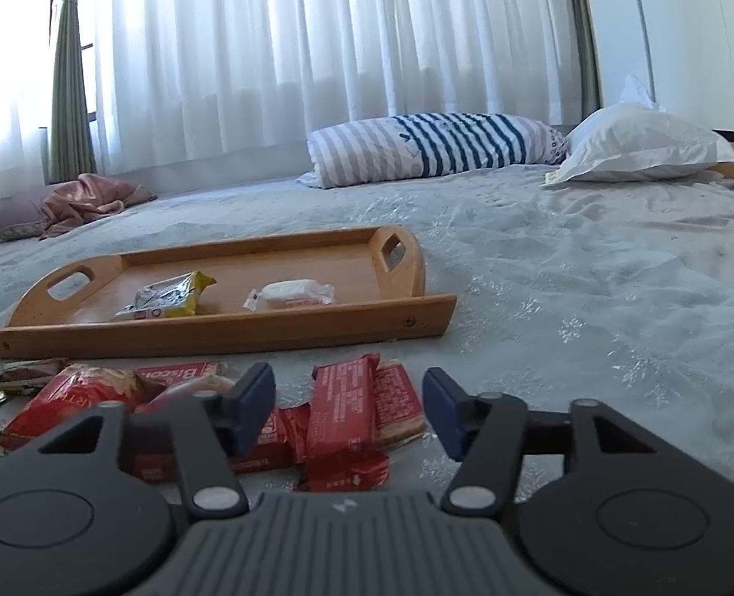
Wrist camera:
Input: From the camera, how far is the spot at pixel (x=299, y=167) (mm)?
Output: 1752 millimeters
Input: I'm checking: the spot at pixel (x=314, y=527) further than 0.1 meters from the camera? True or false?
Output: False
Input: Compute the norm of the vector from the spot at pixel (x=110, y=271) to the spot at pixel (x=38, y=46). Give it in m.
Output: 1.698 meters
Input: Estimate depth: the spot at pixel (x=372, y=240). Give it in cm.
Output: 48.2 centimeters
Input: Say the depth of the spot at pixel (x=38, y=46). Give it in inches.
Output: 48.9 inches
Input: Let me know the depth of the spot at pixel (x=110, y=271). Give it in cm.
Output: 45.5 centimeters
